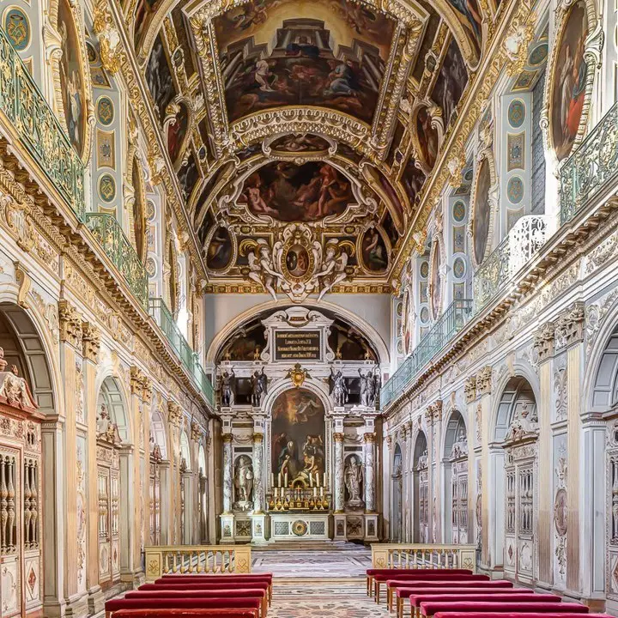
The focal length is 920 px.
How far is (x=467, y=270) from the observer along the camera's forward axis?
2189 cm

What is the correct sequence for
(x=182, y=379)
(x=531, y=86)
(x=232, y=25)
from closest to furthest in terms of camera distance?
(x=531, y=86), (x=232, y=25), (x=182, y=379)

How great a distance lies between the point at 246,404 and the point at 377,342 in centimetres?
568

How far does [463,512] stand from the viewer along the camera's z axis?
21.9 meters

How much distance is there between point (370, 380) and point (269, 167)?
29.8ft

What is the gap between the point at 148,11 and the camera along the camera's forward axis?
710 inches

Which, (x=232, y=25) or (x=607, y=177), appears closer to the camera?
(x=607, y=177)

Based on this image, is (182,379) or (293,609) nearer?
(293,609)

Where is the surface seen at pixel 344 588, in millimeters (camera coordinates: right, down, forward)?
(714, 5599, 18516)

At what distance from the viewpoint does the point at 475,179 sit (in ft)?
64.4

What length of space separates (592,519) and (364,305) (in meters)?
22.7

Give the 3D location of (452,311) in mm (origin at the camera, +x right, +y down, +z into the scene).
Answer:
(3343, 50, 21484)

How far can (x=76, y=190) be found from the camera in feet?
43.3

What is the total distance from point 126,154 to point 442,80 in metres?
7.52

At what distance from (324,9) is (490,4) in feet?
20.3

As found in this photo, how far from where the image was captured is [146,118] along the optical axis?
19203 mm

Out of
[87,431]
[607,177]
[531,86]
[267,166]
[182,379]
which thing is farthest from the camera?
[267,166]

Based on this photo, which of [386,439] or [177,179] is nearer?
[177,179]

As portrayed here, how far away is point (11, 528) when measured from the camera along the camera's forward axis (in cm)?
1103

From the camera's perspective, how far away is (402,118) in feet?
79.6

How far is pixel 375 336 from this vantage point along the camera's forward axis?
34594 millimetres

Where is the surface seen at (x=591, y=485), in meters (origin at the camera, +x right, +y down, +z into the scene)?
(3.78, 2.36, 12.34)

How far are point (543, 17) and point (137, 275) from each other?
882cm
